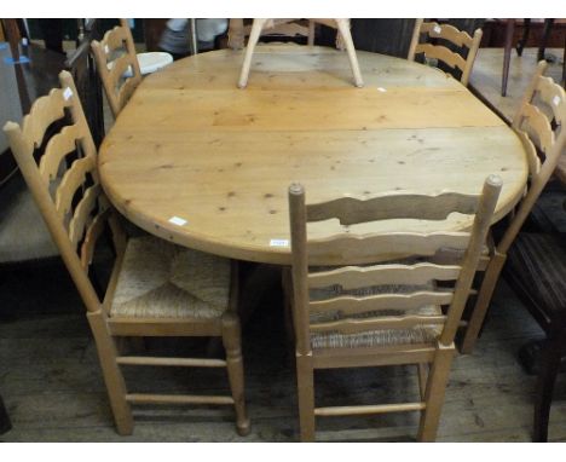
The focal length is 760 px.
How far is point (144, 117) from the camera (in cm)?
241.0
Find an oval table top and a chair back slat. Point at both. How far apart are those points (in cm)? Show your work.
Oval table top: pixel (295, 136), depth ≈ 230.1 cm
Chair back slat: pixel (392, 207), depth ≈ 166.0 cm
Offset in the image plane ≈ 31.1 cm
Depth offset = 230.1 − 166.0 = 64.1 cm
Straight-line distance = √(offset in the image plane² + depth offset²) = √(31.1² + 64.1²) = 71.2 cm
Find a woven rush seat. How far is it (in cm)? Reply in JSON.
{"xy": [374, 334], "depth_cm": 201.6}
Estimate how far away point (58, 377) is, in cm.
248.8
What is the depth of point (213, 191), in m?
2.014
